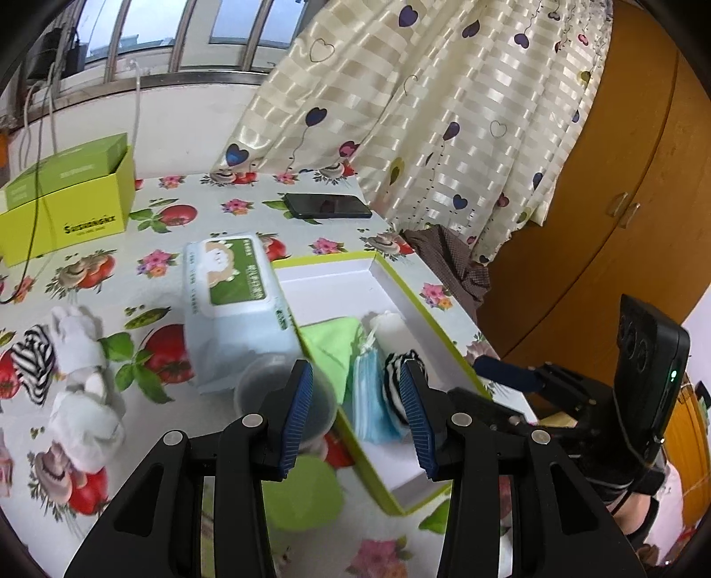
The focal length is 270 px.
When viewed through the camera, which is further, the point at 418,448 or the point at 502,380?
the point at 502,380

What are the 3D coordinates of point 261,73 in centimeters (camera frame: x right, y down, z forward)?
(-17.2, -41.8, 35.7)

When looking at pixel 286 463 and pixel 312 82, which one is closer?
pixel 286 463

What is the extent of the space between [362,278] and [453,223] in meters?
0.581

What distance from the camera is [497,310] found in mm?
992

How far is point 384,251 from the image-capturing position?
0.447 meters

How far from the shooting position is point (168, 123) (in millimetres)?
340

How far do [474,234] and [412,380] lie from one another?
868 mm

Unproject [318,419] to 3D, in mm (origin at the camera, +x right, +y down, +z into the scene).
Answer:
(-23, 81, 169)

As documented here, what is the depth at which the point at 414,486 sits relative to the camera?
0.643 ft

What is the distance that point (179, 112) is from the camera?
0.336 meters

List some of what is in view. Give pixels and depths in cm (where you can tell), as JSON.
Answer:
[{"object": "white socks", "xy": [82, 378]}, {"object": "wipes pack", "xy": [236, 307], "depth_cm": 20.1}, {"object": "lidded plastic jar", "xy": [258, 387], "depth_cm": 17.1}, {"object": "flowered tablecloth", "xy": [213, 205], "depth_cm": 39.7}, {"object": "blue face mask", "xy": [369, 400], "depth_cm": 21.3}]

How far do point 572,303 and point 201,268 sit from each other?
1.023 m

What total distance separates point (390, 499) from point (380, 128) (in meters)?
0.612

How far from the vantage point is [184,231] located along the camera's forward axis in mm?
332

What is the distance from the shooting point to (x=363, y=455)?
0.183m

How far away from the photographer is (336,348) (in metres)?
0.257

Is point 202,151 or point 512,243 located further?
point 512,243
